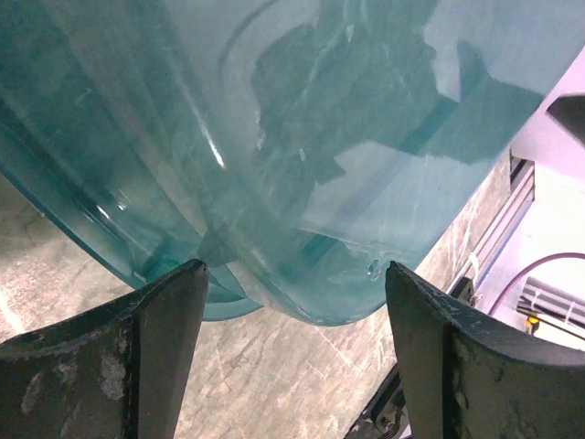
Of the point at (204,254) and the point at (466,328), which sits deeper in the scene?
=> The point at (204,254).
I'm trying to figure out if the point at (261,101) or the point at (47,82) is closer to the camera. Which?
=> The point at (47,82).
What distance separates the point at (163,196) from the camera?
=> Approximately 6.9 in.
